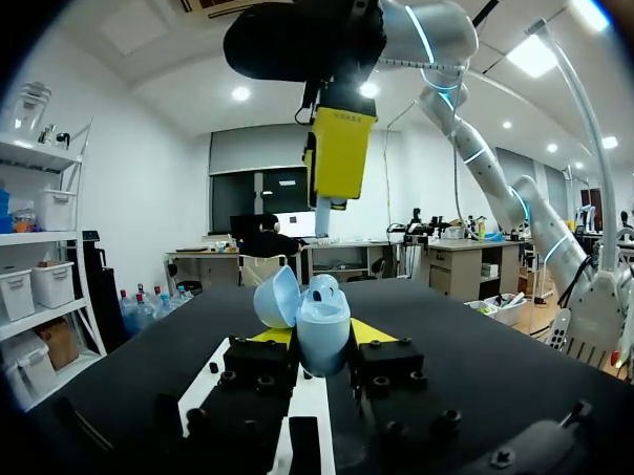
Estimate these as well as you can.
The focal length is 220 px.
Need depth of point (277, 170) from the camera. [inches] About 120.3 in
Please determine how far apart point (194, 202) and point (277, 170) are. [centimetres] About 131.9 cm
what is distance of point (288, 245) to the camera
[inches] About 79.6 in
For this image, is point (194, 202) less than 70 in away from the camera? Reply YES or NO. NO
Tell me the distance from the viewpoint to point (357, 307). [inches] About 18.6 in
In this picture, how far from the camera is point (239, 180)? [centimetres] About 305.5 cm
